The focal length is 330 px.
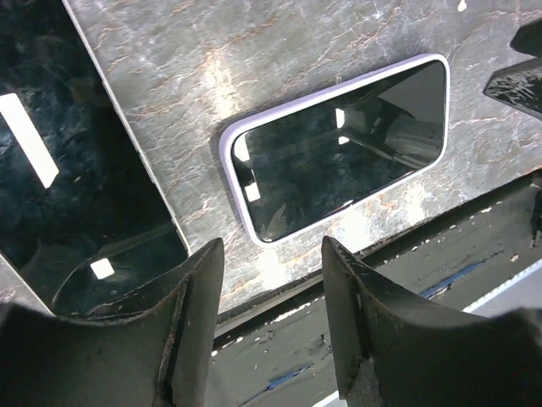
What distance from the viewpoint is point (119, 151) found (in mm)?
145

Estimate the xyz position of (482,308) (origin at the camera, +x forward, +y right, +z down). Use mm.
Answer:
(362, 228, 114)

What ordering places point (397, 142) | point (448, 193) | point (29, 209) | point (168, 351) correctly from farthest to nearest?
point (448, 193) → point (397, 142) → point (29, 209) → point (168, 351)

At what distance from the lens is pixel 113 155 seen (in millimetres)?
145

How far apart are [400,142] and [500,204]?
163 millimetres

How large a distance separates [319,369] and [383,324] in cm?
24.2

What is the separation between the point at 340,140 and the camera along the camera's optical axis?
0.626 ft

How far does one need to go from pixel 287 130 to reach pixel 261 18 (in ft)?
0.178

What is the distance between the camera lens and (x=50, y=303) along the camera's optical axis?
15.9 cm

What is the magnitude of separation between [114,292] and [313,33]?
168mm

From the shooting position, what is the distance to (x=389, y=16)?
0.609 feet

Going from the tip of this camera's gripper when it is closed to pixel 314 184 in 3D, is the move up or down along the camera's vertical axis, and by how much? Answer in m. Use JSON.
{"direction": "up", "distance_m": 0.031}

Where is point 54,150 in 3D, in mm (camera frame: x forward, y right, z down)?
(135, -91, -22)

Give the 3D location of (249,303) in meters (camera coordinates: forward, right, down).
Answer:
(0.223, -0.018, 0.066)

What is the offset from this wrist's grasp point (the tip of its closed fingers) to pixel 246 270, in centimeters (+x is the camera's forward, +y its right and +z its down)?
(6.1, -1.7, 2.3)

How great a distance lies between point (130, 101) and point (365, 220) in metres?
0.169

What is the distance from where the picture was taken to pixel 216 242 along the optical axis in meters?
0.142

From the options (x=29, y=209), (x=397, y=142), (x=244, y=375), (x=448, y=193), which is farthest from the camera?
(x=448, y=193)

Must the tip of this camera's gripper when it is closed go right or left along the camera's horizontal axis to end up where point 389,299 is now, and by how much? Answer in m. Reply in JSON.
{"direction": "right", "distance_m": 0.030}

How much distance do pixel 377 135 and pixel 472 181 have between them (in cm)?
13.0

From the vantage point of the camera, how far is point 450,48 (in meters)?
0.213

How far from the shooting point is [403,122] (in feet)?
0.675

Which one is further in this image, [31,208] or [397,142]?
[397,142]

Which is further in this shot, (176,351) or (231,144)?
(231,144)

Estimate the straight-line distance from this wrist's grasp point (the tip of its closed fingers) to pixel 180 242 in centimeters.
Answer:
5.4

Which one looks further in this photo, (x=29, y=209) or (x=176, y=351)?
(x=29, y=209)

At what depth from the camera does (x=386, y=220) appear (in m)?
0.249
